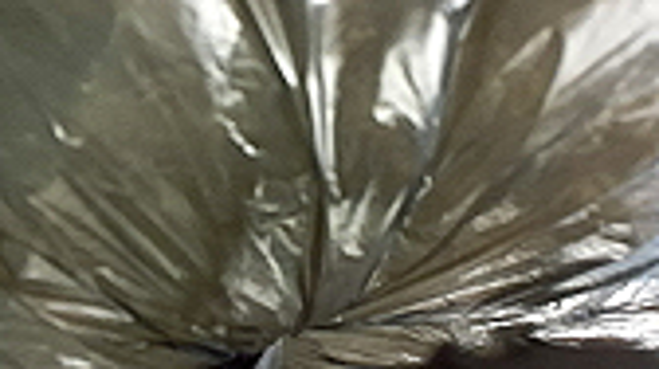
[request] From this vantage point, how far off is the spot at pixel (304, 206)? Say it as you would aloud.
[reply] fourteen centimetres
[request] I'd like the distance from the camera to the spot at pixel (307, 190). Say it as you would aloud.
[reply] fourteen centimetres
